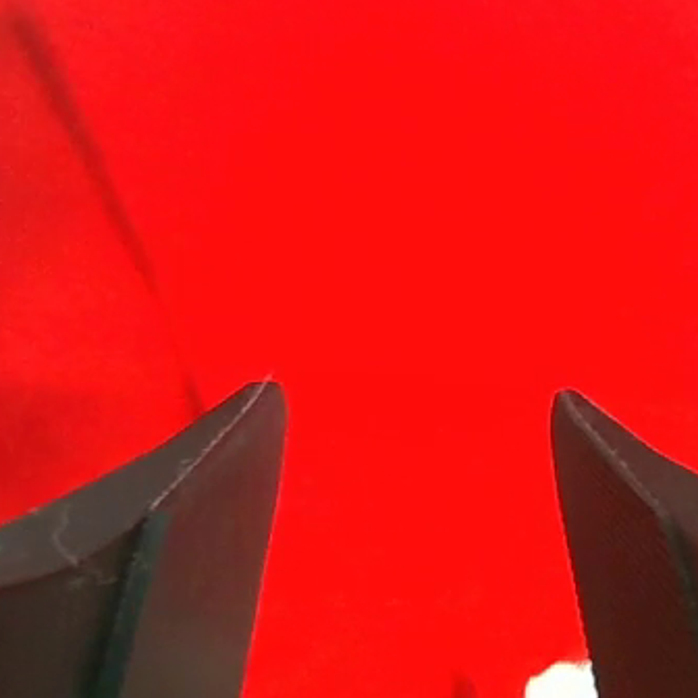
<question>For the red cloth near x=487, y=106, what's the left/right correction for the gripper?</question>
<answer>0.019 metres to the right</answer>
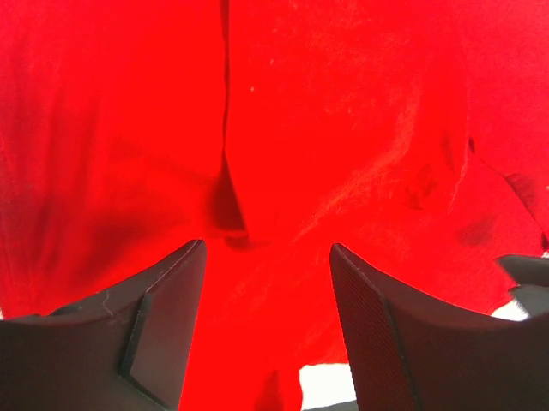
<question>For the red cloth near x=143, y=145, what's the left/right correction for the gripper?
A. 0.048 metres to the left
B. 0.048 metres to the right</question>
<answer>A.</answer>
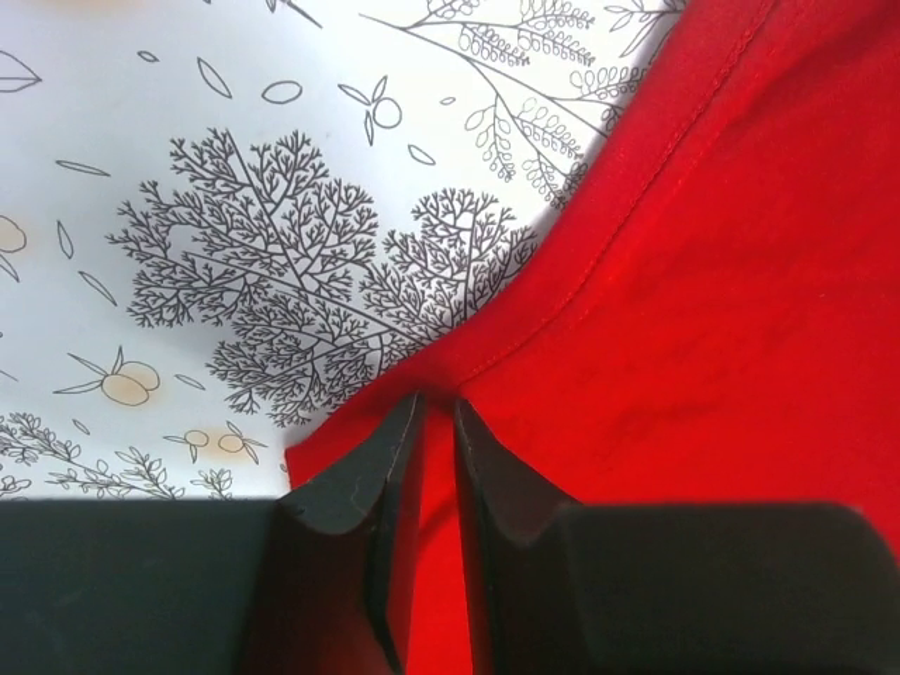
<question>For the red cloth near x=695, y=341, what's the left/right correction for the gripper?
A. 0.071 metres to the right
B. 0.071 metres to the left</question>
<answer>A.</answer>
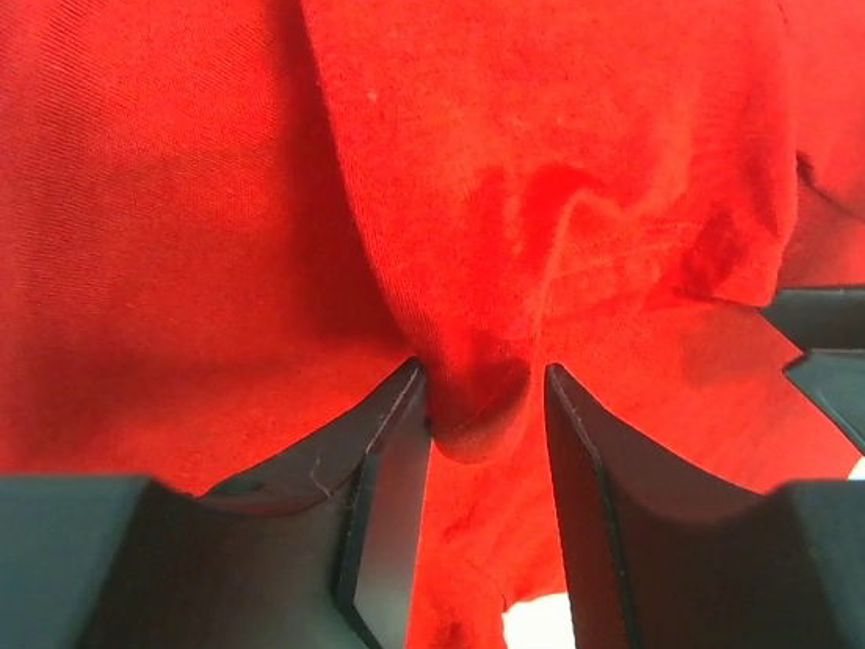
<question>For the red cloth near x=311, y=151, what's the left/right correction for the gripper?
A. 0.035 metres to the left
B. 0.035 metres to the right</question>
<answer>A.</answer>
